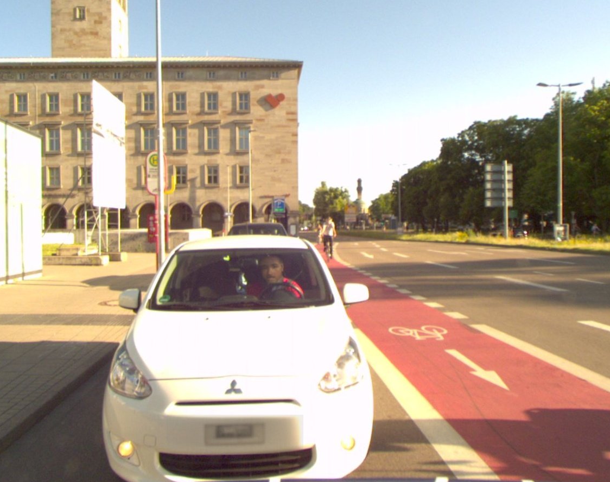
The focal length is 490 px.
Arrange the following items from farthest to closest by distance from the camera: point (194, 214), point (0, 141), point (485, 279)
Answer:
point (194, 214)
point (485, 279)
point (0, 141)

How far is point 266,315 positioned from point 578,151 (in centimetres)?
6430

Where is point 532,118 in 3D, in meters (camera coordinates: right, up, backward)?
(34.00, 18.74, -76.89)

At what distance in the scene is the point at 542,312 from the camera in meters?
9.05

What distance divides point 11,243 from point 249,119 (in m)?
45.1

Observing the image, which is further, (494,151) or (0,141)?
(494,151)

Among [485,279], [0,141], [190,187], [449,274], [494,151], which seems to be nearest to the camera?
[0,141]

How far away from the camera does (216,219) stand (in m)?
59.2

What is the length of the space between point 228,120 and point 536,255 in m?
40.9

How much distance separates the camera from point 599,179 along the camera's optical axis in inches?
2350

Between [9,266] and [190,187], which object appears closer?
[9,266]

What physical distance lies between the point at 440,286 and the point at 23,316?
9.41 metres

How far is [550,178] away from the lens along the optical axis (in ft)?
184

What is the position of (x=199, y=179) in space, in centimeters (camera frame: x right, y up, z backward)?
(-1219, 700, -5513)

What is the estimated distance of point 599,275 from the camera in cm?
1434

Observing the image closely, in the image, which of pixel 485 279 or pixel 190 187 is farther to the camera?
pixel 190 187

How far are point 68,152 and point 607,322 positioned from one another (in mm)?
56640

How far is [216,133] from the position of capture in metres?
61.1

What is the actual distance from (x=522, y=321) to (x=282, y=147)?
49314 mm

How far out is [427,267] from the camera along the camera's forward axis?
705 inches

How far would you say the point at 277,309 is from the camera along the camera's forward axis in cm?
446

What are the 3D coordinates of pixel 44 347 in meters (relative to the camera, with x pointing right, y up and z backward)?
(-3.51, -1.42, -6.44)

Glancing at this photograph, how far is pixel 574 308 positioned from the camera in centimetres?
938
